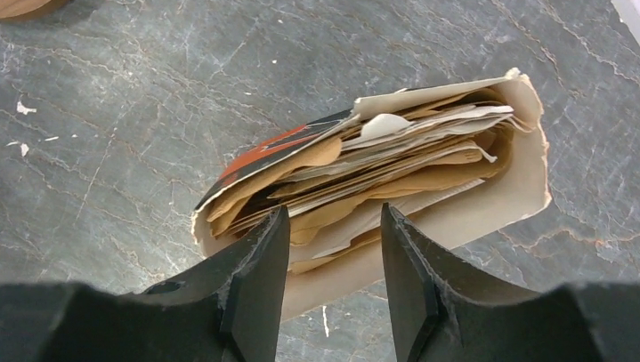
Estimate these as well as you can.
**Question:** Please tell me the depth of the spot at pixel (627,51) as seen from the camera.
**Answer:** Around 28.4 cm.

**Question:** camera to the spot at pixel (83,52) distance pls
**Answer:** Around 23.9 cm.

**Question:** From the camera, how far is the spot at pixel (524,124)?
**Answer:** Around 15.7 cm.

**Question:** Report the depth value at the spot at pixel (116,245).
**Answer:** Around 26.6 cm.

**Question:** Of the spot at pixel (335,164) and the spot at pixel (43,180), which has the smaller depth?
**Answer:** The spot at pixel (335,164).

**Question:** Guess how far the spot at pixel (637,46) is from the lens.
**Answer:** Around 28.4 cm.

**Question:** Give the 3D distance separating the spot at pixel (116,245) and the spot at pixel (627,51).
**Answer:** Around 40.5 cm.

